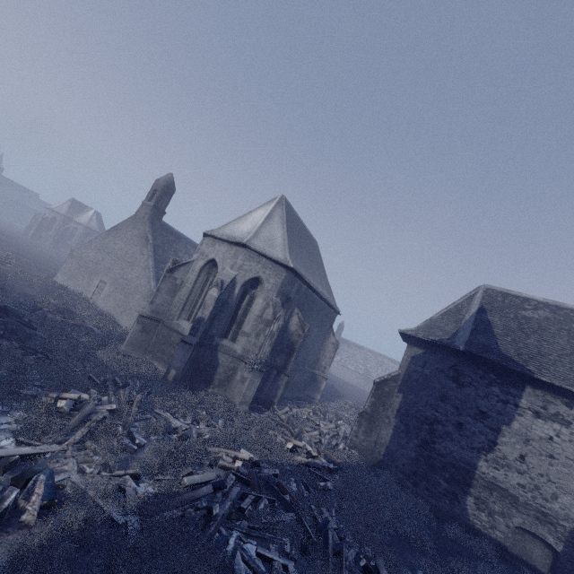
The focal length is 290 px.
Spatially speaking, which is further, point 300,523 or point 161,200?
point 161,200

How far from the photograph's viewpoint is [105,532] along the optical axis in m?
4.79

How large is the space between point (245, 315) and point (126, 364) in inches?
227

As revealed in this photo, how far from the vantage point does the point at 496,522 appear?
11.3 meters

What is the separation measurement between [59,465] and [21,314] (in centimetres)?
933

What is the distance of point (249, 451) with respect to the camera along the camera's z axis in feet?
32.9

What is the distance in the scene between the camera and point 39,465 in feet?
18.2

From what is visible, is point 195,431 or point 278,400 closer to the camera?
point 195,431

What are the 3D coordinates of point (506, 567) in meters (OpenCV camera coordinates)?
(7.76, 9.92, 10.16)

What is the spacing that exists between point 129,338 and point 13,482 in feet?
31.7

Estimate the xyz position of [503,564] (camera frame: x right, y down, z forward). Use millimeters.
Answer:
(7677, 9838, 10172)

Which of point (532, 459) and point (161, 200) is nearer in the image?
point (532, 459)

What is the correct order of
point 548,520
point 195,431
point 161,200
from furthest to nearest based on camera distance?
point 161,200, point 548,520, point 195,431

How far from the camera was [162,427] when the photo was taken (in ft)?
29.8

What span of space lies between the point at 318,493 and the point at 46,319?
13.9 metres

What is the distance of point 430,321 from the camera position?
16469mm

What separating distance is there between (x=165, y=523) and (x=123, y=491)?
130 centimetres

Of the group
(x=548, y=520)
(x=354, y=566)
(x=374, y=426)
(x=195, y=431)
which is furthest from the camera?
(x=374, y=426)

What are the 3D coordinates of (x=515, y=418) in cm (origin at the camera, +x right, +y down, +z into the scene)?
(954, 549, 1199)

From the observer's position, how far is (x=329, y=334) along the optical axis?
23.3 metres

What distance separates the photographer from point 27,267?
2694 cm

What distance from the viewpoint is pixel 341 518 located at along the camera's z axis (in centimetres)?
830

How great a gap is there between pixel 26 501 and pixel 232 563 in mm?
3734
